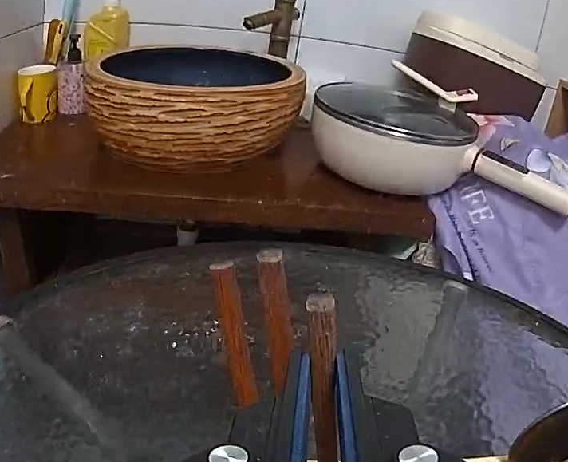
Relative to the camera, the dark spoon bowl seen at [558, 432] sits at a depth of sixteen centimetres.
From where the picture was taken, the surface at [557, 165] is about seventy-one centimetres away.
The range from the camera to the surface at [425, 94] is eighty-five centimetres.
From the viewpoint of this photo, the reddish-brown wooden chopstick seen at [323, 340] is twelve centimetres away.
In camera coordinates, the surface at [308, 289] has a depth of fifty-four centimetres.
